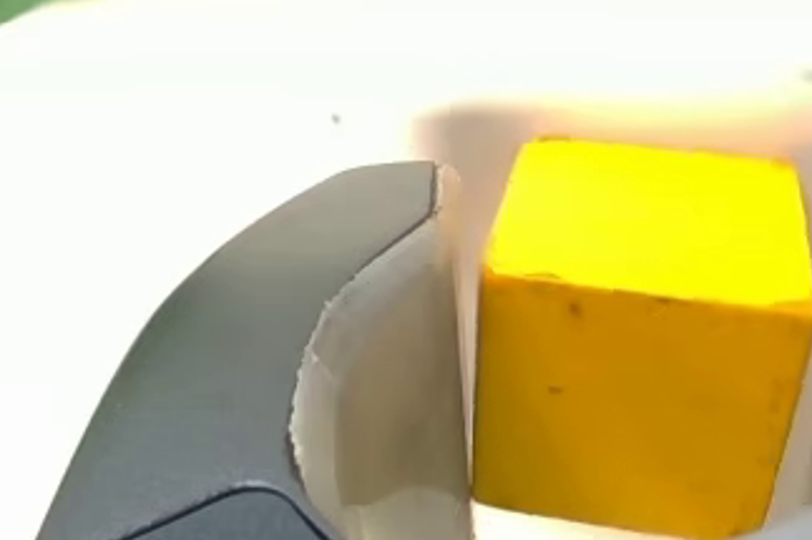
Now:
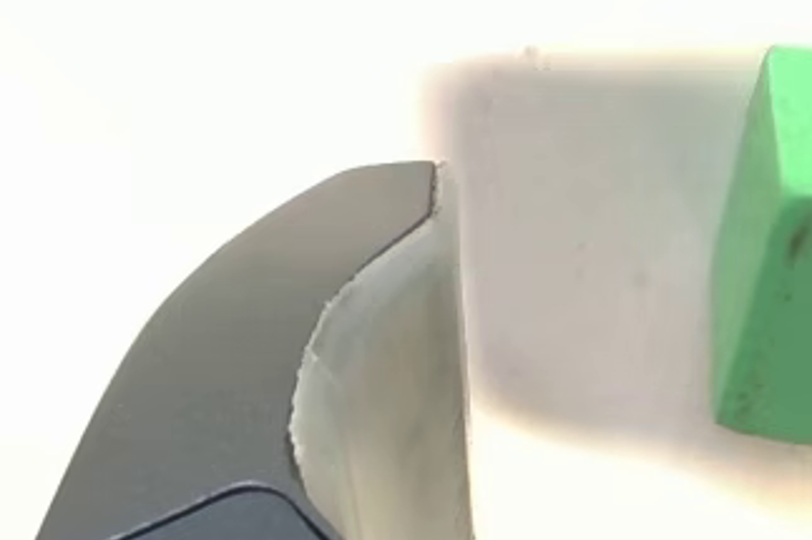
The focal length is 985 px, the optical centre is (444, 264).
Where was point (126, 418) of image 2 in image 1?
on the gripper
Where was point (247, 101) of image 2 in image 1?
out of view
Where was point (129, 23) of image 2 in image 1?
out of view
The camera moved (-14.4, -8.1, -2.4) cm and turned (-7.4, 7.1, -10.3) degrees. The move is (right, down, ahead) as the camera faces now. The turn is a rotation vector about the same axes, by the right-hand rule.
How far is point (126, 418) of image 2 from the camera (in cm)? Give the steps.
Same point in image 1: it moves with the camera, so can't triangulate
Depth by eye ≈ 8.1 cm
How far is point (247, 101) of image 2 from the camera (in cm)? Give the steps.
Same point in image 1: out of view, so can't triangulate
Depth by eye ≈ 16.8 cm
